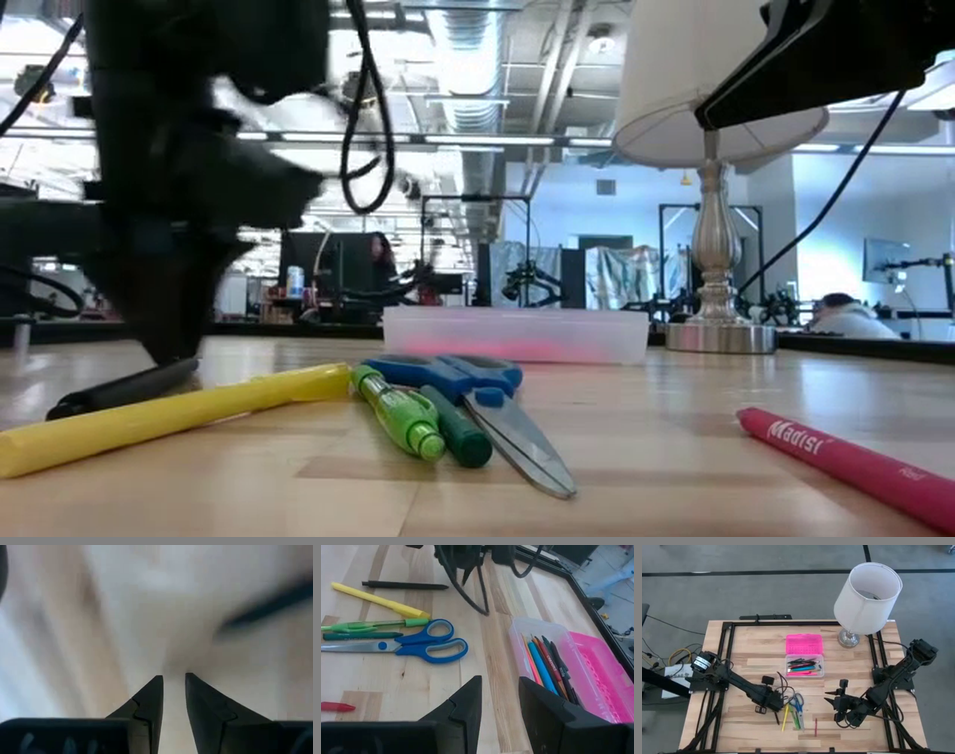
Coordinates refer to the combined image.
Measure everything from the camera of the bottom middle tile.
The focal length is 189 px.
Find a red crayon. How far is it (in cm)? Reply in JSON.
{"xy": [321, 706], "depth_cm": 17.9}
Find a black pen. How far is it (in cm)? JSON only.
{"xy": [404, 585], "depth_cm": 31.9}
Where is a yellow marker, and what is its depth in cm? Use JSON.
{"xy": [378, 600], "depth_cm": 27.6}
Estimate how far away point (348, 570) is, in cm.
29.5
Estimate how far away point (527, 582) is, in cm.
54.2
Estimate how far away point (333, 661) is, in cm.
21.0
